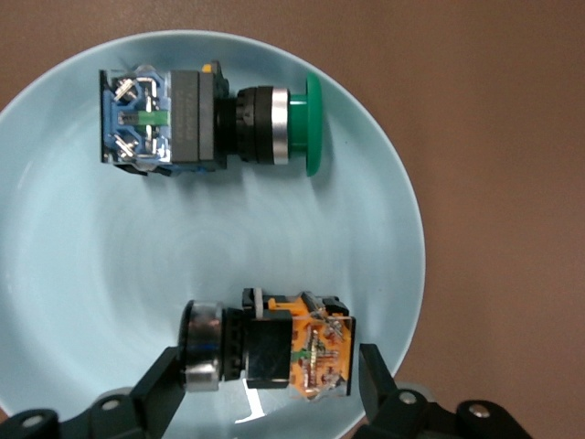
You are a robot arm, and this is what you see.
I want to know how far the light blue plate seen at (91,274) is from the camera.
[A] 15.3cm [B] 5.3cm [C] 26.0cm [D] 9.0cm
[A] 15.3cm
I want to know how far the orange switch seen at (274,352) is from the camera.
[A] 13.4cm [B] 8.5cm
[A] 13.4cm
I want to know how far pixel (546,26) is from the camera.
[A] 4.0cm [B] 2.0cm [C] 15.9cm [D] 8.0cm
[C] 15.9cm
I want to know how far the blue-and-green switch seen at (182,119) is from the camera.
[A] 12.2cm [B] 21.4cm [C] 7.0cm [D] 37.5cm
[A] 12.2cm
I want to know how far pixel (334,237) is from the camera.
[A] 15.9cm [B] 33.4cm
[A] 15.9cm
